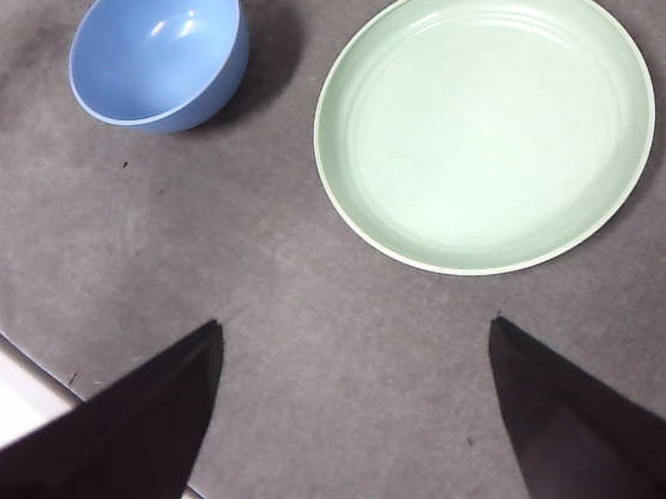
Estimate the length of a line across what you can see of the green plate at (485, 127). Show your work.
True size ≈ 19.9 cm
Edge pixels: (315, 124), (653, 124)
Apparent size = 653 - 315 = 338 px
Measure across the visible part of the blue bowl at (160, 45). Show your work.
True size ≈ 12.9 cm
Edge pixels: (73, 44), (247, 44)
Apparent size = 247 - 73 = 174 px
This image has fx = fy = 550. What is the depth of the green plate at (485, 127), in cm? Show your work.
Distance = focal length × true size / apparent size = 550 × 19.9 / 338 = 32.4 cm
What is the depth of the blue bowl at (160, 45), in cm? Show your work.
Distance = focal length × true size / apparent size = 550 × 12.9 / 174 = 40.8 cm
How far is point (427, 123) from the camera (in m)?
0.362
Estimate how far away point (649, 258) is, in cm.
30.3
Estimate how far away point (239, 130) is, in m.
0.407
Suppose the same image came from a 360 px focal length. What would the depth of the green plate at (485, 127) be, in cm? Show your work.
Distance = focal length × true size / apparent size = 360 × 19.9 / 338 = 21.2 cm
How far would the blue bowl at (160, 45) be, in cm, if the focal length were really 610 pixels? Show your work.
Distance = focal length × true size / apparent size = 610 × 12.9 / 174 = 45.2 cm
